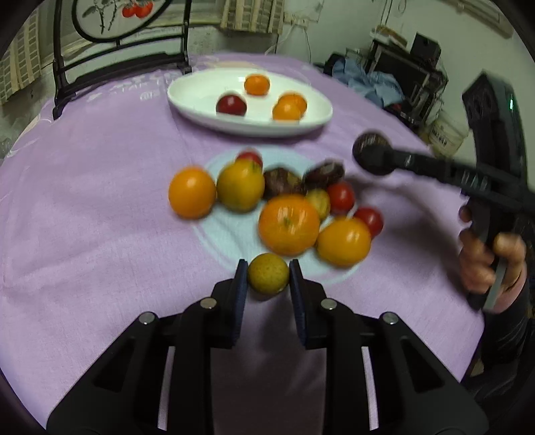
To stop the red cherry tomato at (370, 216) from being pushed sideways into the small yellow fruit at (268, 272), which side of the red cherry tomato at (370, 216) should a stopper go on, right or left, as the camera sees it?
left
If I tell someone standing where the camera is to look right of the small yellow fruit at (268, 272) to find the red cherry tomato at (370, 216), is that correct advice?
yes
